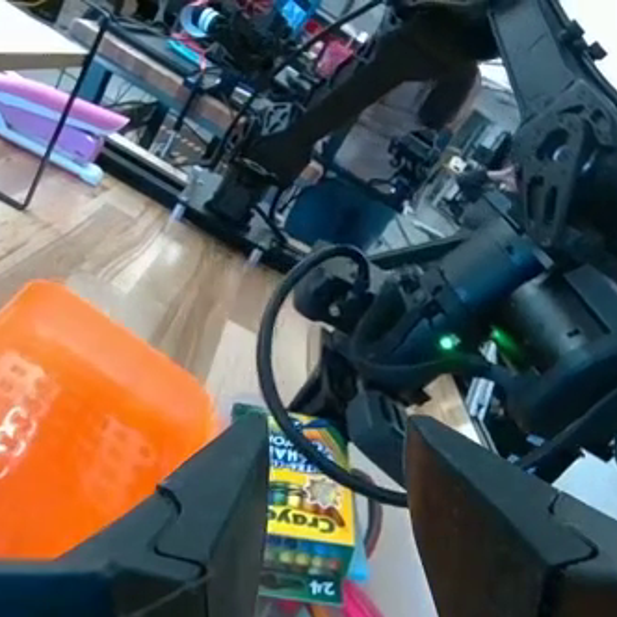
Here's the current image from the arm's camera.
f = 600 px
**Question:** Compute the displacement from the fingertips to the crayon box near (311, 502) in the end-effector frame. I need it in meters. Format: JSON Positive means right and down and forward.
**Answer:** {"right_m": 0.000, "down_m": 0.142, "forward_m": 0.185}

